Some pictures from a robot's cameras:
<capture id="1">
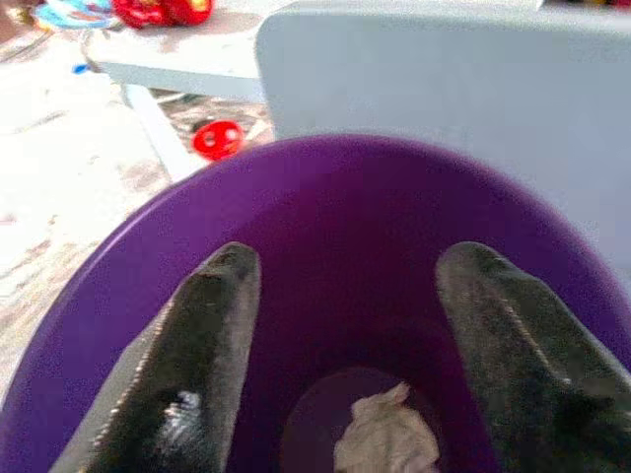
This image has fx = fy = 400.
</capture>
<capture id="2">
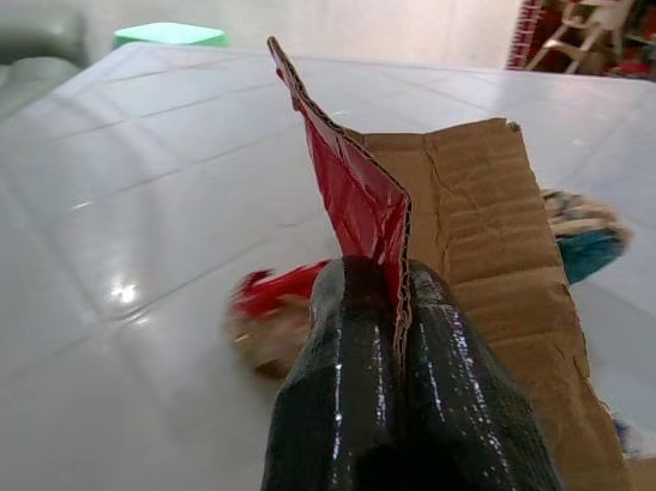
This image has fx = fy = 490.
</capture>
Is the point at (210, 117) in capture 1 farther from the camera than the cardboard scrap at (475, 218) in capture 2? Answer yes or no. yes
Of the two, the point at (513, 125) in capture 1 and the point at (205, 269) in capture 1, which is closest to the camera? the point at (205, 269) in capture 1
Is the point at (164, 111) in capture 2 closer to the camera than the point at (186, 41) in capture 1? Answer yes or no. yes
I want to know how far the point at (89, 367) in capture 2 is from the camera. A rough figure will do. around 20 centimeters
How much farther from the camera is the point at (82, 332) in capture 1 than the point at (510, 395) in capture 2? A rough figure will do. 16 centimeters
